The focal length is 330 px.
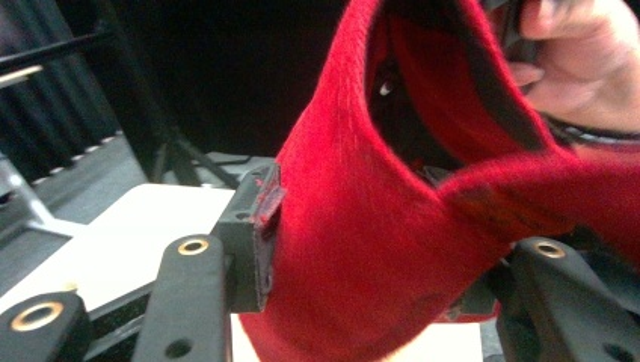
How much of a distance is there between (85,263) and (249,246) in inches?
20.70

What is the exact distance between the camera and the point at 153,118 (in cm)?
142.1

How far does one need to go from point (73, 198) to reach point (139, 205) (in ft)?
5.188

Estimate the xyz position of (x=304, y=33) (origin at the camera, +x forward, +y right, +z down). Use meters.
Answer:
(1.161, -0.052, -0.524)

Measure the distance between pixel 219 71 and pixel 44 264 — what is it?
1.055m

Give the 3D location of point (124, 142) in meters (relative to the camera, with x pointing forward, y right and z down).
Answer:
(2.334, -1.394, -0.276)

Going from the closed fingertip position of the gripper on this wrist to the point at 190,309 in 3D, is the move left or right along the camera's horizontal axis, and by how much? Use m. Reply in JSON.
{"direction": "left", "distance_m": 0.033}

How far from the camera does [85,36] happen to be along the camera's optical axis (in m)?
1.146

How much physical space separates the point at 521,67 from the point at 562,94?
48 mm

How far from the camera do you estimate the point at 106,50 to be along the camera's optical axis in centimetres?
123.1

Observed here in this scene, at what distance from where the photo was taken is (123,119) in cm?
135.6

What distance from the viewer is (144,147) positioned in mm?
1458

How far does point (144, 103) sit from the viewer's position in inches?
54.37

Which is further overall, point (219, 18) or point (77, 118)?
point (77, 118)

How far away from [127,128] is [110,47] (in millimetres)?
323

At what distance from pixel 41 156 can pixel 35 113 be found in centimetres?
24.4

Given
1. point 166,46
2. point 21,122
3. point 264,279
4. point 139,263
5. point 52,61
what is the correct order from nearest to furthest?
point 264,279 → point 139,263 → point 52,61 → point 166,46 → point 21,122

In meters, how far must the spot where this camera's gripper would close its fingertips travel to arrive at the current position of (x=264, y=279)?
0.042

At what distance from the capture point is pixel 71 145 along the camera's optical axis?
2072 millimetres

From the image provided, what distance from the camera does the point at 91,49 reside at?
1.188 m

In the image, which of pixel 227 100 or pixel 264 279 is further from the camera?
pixel 227 100

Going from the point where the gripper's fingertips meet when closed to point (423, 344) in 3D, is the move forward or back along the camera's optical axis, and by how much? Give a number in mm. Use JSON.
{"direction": "forward", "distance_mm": 209}

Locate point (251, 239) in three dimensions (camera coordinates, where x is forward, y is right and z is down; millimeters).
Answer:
(77, -16, 14)

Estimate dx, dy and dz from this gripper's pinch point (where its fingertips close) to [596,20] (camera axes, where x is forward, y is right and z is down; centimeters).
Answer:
(5.8, 13.5, -9.1)

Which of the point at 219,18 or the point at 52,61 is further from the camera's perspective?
the point at 219,18

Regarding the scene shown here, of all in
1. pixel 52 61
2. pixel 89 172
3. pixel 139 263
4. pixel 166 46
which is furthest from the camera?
pixel 89 172

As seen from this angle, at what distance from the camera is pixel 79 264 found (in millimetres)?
476
